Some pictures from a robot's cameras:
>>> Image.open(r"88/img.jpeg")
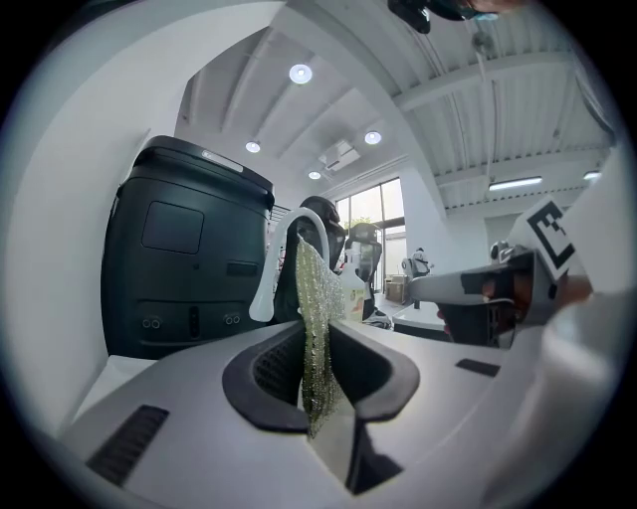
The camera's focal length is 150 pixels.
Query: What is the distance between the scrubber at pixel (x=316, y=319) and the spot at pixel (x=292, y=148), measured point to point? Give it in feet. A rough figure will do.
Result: roughly 21 ft
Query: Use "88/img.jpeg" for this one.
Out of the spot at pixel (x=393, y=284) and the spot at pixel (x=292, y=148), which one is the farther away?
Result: The spot at pixel (x=292, y=148), I'd say.
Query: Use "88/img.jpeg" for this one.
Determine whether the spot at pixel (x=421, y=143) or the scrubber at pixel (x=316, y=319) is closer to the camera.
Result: The scrubber at pixel (x=316, y=319) is in front.
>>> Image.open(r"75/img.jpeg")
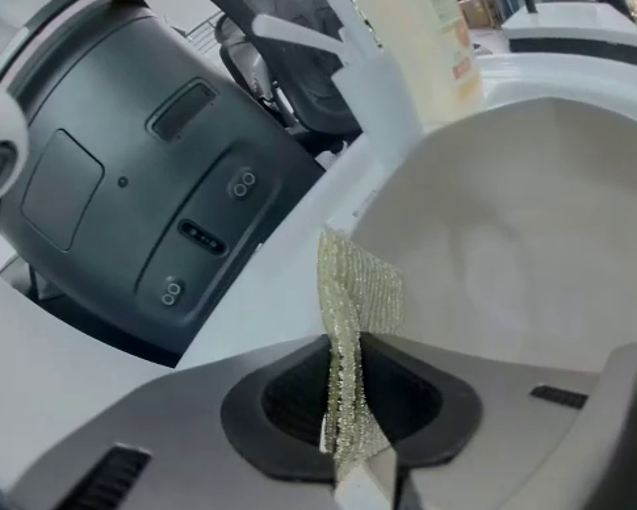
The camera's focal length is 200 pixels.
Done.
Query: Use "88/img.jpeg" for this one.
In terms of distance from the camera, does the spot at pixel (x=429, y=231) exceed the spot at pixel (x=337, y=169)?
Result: No.
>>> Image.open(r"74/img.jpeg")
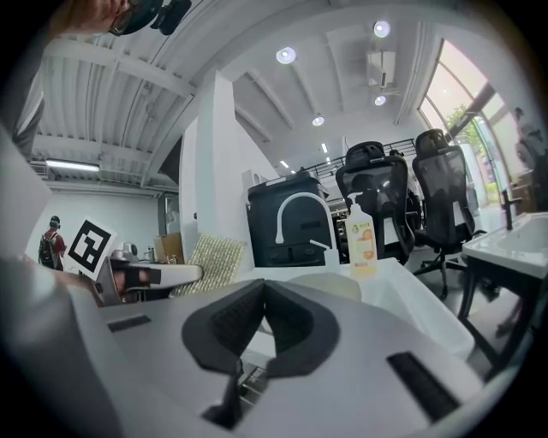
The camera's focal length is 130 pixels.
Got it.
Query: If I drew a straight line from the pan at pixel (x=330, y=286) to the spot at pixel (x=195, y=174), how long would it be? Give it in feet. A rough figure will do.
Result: That's roughly 3 ft.
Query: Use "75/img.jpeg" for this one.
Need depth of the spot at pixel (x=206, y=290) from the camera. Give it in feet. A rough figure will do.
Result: Approximately 1 ft.
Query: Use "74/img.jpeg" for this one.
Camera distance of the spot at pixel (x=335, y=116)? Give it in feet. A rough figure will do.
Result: Roughly 14 ft.
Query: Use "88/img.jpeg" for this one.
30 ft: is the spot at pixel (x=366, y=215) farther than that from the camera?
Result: No.
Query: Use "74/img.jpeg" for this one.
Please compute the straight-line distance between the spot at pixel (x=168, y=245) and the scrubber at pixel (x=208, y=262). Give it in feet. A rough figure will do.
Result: Roughly 5 ft in a straight line.
